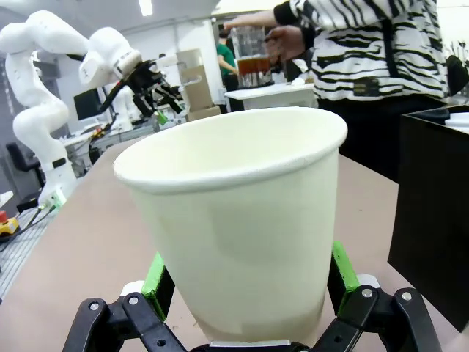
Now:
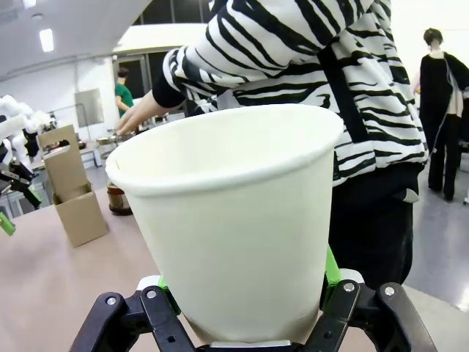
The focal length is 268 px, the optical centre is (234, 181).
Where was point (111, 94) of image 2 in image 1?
[212, 54]
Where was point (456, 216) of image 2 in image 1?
out of view
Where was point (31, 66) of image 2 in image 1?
[131, 29]
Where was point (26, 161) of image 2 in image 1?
[134, 110]
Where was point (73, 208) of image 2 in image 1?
[205, 114]
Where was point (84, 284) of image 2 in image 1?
hidden
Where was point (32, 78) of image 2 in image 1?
[132, 39]
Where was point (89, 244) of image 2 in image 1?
hidden
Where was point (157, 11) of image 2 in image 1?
out of view
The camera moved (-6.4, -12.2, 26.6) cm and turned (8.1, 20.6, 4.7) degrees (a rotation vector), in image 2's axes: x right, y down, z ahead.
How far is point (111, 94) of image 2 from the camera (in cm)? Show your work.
Same point in image 1: (212, 54)
Lens distortion: too large to triangulate
Depth ≈ 558.1 cm
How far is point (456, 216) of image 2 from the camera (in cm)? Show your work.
Same point in image 1: out of view, so can't triangulate
Depth ≈ 170.8 cm
